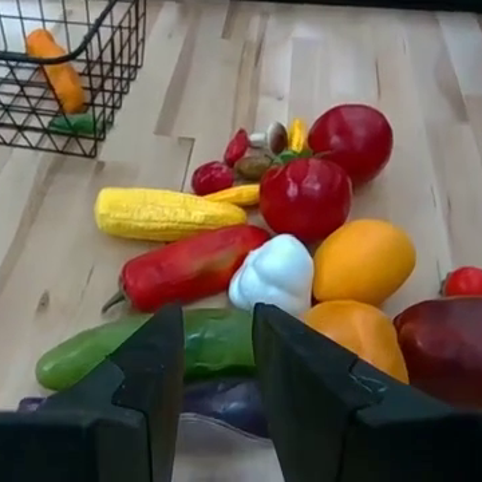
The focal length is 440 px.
* **measured fingertip distance to the green cucumber located at 85,354 (cm):** 18.1
